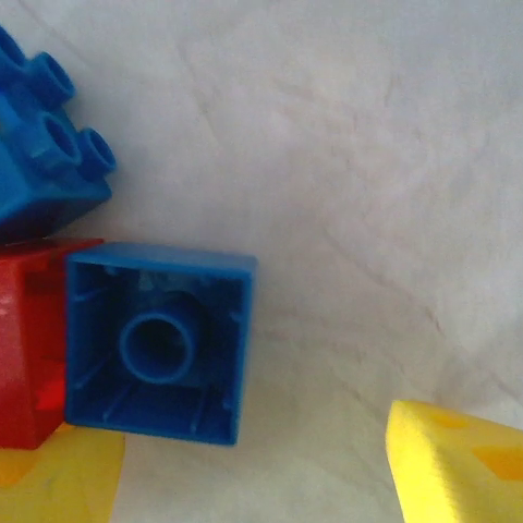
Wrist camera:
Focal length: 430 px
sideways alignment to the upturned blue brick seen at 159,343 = left: 1.9 cm
